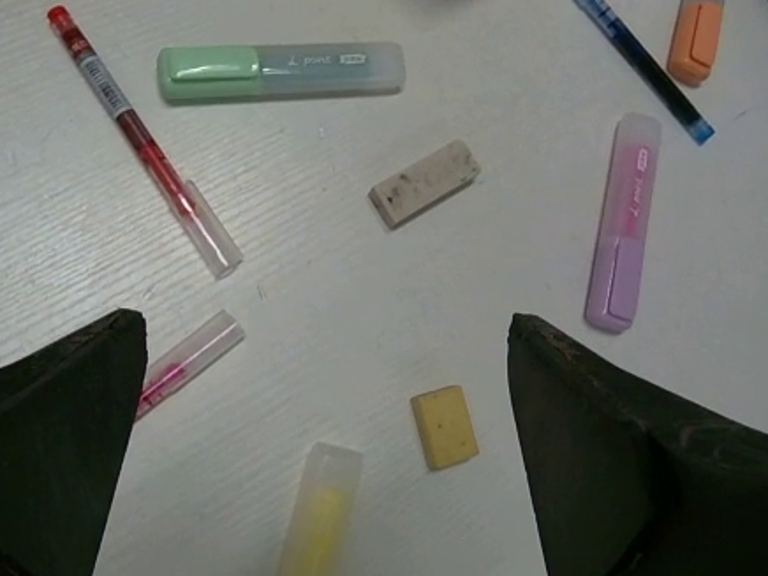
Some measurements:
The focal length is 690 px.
(1) Suppose the yellow highlighter seen at column 332, row 474 stays put and the orange highlighter seen at column 696, row 41 gets nudged toward it. Seen from the camera, does the orange highlighter seen at column 696, row 41 slide left or right?
Solution: left
(2) If the gripper ignored the item closer to the image's bottom edge, which of the green highlighter seen at column 222, row 73 or the yellow eraser would it pick?
Solution: the green highlighter
(3) If the gripper swept sideways toward the green highlighter seen at column 222, row 73, which of its sides, left or right, would the gripper reach last, as seen from the camera?
Solution: left
(4) Would shifting the yellow highlighter seen at column 332, row 474 to the right, in the camera's view, reduce its clearance from the purple highlighter seen at column 617, row 270?
Solution: yes
(5) If someone looks at a mirrored copy of this photo, which side, left or right, should they search for the purple highlighter seen at column 617, row 270?
Solution: left
(6) With respect to the orange highlighter seen at column 696, row 41, does a leftward slide of the gripper in the camera image move it away from it or toward it?
Solution: away from it
